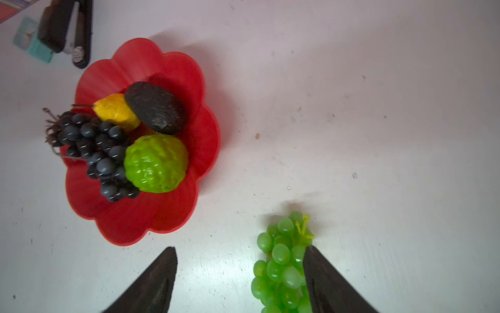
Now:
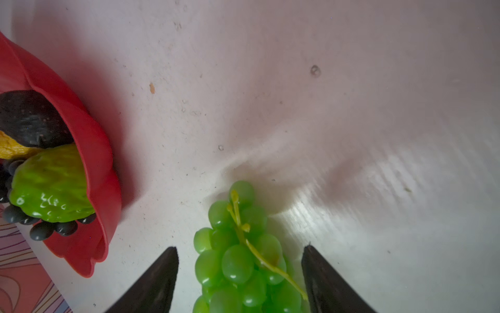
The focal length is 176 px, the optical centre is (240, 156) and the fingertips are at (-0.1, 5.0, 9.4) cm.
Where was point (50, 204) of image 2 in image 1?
[157, 173]
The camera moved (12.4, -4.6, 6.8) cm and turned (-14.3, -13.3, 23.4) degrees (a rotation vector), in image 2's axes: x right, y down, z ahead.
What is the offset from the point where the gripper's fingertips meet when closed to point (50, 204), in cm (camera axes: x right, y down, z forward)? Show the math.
Match in image 1: (157, 173)
Lens distortion: small
With the camera's turn undone = (157, 173) rotated by (14.3, 13.3, -23.4) degrees = (206, 151)
Shift in x = 206 - 50 = 156 px
Pixels from centre = 206 - 240 = -34 px
Depth = (focal length * move right - pixels from centre * move ahead) / shift = (176 * 12.4 - (-34) * 6.8) / 156 = (2182.4 - (-231.2)) / 156 = 2413.6 / 156 = 15.5 cm
Right of the camera: about -16.9 cm
Down from the camera: about 4.0 cm
Offset = (right, down, depth) - fingertips = (-16.9, 4.0, 15.5) - (-0.1, 5.0, 9.4) = (-16.8, -1.0, 6.1) cm
Is that point where the fingertips would close? no
